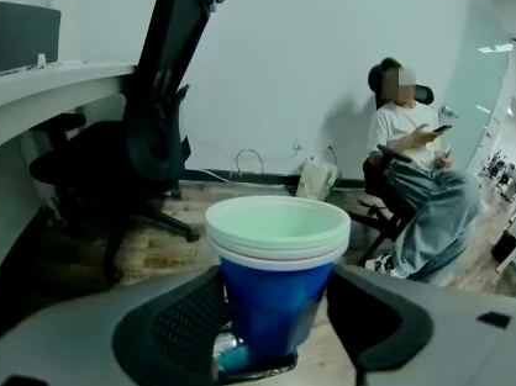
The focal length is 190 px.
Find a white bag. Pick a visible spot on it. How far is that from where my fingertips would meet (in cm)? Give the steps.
Where the fingertips would meet: pixel (288, 263), depth ≈ 11.0 cm
White bag: pixel (320, 176), depth ≈ 118.4 cm
Ahead = object depth - fingertip depth = 118.4 - 11.0 = 107.4 cm
Right of the fingertips ≈ 28.1 cm
Down from the fingertips ≈ -6.0 cm
Straight-line distance = √(ahead² + right² + down²) = √(107.4² + 28.1² + (-6.0)²) = 111.2 cm
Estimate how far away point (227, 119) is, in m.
1.106
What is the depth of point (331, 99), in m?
1.214
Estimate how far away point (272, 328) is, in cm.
7.4
